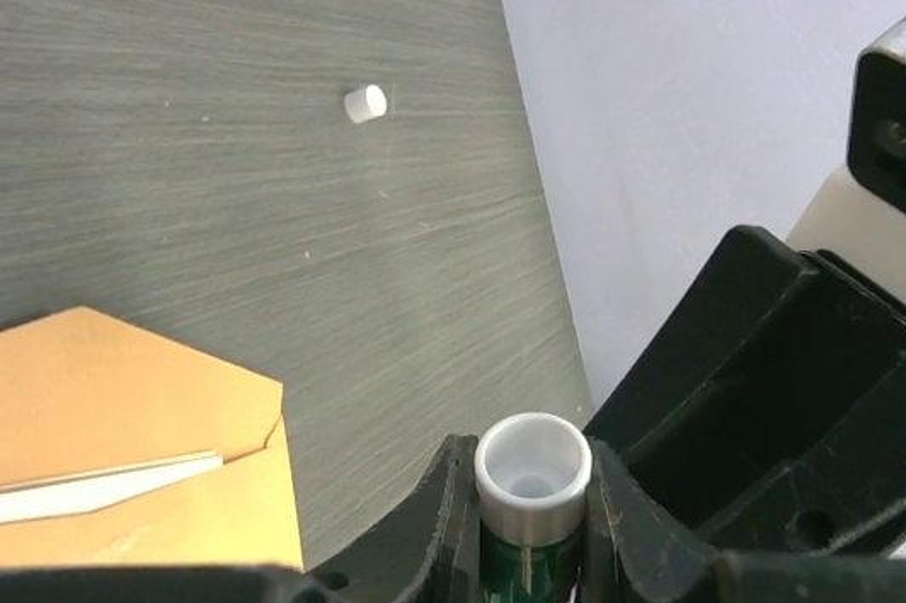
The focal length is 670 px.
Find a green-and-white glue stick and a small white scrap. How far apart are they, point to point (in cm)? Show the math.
Green-and-white glue stick: at (532, 462), depth: about 11.6 cm
Small white scrap: at (365, 104), depth: about 45.3 cm
Offset in the image plane: about 23.2 cm
Depth offset = 45.3 - 11.6 = 33.7 cm
Total distance = sqrt(offset in the image plane^2 + depth offset^2) = sqrt(23.2^2 + 33.7^2) = 40.9 cm
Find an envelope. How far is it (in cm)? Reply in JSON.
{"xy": [104, 397], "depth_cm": 28.6}
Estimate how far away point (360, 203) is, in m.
0.458
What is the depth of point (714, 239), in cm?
71.2
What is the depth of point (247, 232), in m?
0.370
